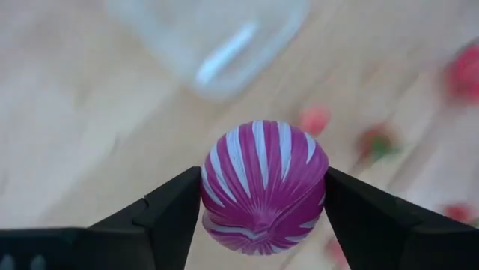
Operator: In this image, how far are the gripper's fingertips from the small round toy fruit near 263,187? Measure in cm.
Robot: 2.2
